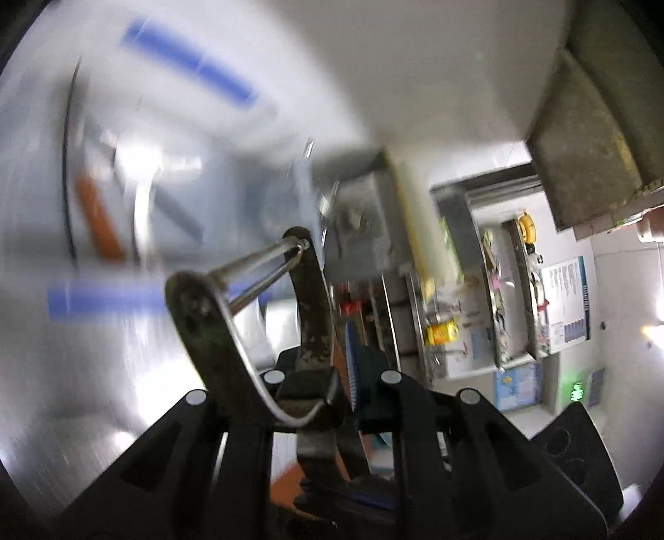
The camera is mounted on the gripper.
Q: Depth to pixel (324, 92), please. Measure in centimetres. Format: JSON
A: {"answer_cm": 33.1}
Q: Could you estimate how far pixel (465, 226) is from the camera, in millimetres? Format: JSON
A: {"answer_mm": 698}
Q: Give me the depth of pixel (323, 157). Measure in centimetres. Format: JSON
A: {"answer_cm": 53.1}
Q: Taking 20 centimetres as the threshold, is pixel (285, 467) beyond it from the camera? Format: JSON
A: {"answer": true}
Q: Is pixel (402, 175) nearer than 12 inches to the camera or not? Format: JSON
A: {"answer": false}
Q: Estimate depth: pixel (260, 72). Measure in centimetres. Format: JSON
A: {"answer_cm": 25.6}
